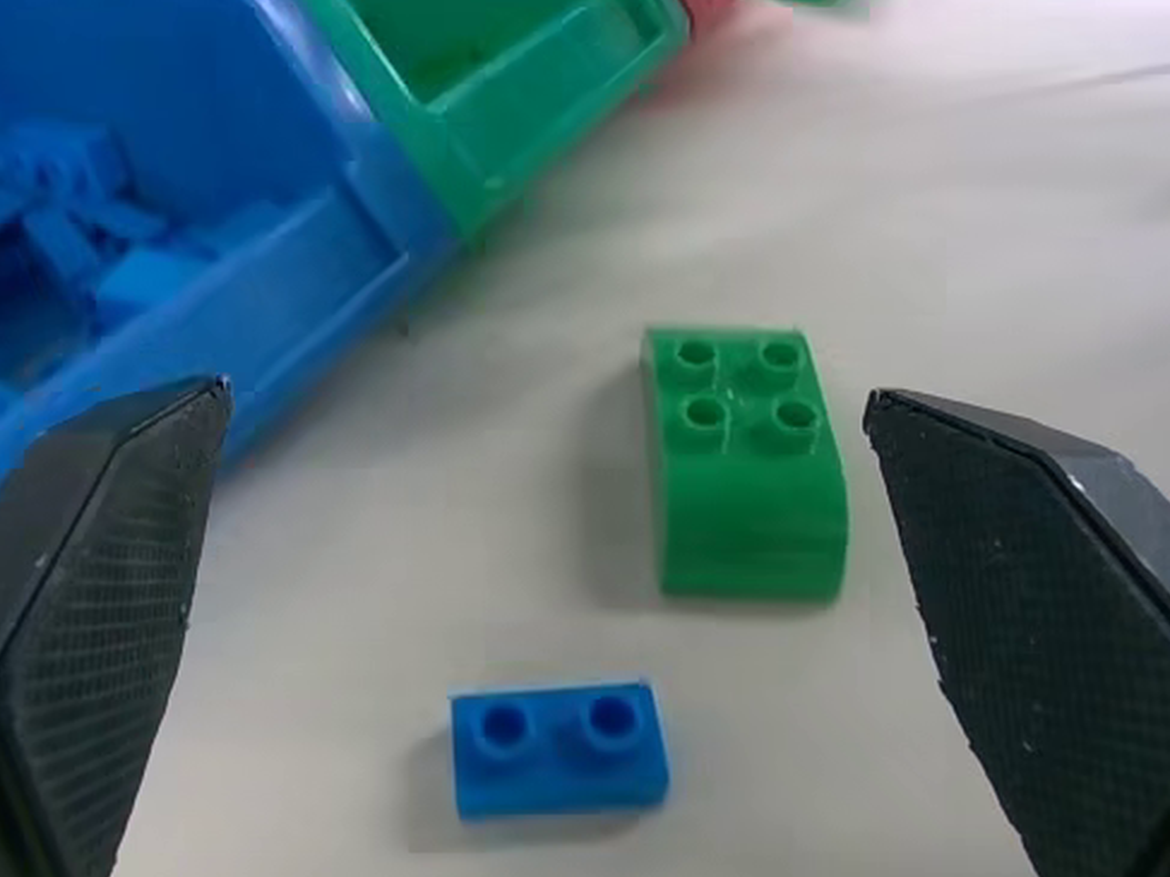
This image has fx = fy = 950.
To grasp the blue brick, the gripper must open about 2cm.
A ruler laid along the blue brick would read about 3cm.
